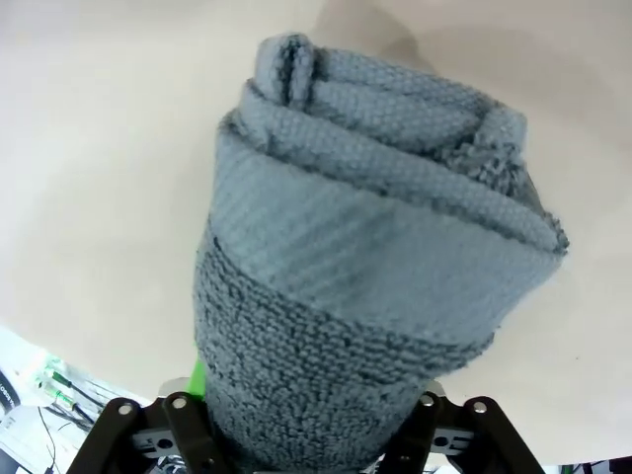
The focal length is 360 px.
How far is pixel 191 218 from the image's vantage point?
0.456 ft

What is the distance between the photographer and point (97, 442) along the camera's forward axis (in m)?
0.074

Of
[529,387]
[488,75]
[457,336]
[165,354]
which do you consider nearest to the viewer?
[457,336]

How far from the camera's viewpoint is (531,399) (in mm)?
167

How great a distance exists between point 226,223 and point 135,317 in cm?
15.2

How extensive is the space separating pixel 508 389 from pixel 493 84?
0.507 ft

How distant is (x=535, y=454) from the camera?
204 mm

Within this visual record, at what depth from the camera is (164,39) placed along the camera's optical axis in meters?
0.101

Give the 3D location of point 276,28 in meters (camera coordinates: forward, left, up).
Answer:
(0.095, 0.013, 0.066)

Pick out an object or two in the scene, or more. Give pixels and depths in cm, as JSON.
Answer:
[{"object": "dark grey towel", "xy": [364, 266], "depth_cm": 5.8}]

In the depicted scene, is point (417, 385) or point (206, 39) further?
point (206, 39)

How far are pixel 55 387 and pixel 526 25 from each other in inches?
27.63

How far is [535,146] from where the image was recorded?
100 millimetres

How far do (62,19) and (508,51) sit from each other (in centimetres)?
16.6

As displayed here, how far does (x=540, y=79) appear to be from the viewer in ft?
0.288

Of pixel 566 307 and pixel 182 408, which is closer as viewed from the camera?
pixel 182 408

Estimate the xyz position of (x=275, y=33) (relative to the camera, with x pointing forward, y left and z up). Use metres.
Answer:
(0.096, 0.013, 0.065)

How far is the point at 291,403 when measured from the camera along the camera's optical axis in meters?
0.072
